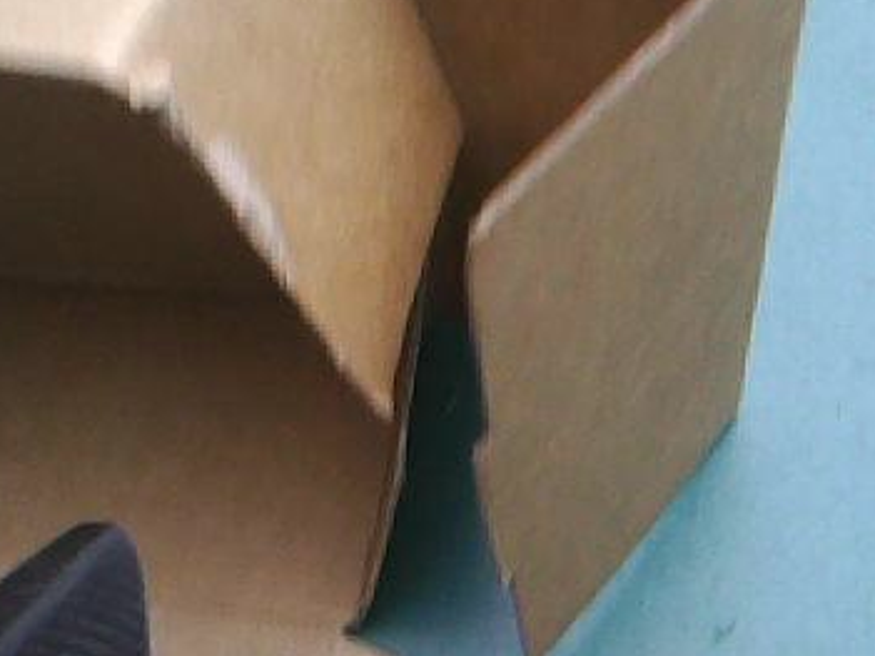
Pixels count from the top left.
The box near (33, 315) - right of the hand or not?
No.
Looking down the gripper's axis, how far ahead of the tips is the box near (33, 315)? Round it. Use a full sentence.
The remaining forward travel before the fingers are even with the box near (33, 315) is 0.26m.
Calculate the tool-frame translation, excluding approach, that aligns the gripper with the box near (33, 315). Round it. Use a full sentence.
To line the gripper up with the box near (33, 315) in its own frame, it should move 0.15m left and 0.08m down.
